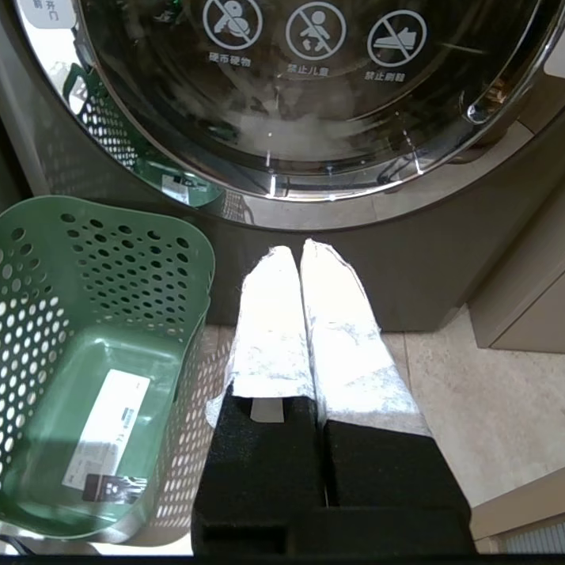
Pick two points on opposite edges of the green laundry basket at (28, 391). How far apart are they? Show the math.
Actual size ≈ 41.7 cm
Opposite edges: (2, 520), (68, 197)
Size in pixels = sqrt((68 - 2)^2 + (520 - 197)^2) = 330 px
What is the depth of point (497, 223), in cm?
64.6
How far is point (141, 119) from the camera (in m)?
0.52
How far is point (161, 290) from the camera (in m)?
0.74
